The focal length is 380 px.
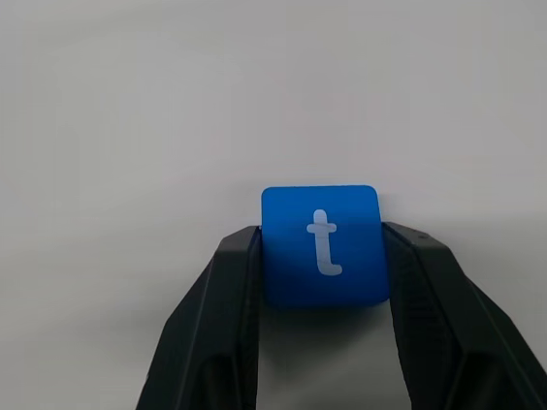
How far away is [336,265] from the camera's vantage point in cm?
9.2

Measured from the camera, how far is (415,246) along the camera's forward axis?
0.249 feet

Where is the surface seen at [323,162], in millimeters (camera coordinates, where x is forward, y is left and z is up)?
(124, -16, 14)

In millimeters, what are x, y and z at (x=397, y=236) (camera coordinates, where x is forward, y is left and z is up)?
(85, -28, -7)

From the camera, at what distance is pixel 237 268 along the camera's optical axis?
7.3 cm

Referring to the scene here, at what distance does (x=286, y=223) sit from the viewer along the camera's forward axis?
0.313 ft

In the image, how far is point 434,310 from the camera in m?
0.064

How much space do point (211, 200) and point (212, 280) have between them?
5.4 centimetres

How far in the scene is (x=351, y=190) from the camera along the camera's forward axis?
0.329 feet

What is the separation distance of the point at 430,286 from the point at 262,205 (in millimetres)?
46

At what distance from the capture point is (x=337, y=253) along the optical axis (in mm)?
93

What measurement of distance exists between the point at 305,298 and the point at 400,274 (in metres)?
0.023

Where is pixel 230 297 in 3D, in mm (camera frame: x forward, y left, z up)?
(67, 7, -16)

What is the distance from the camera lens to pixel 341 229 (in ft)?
0.312

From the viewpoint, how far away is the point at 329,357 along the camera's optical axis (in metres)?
0.101

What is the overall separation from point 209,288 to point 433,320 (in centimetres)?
4.0
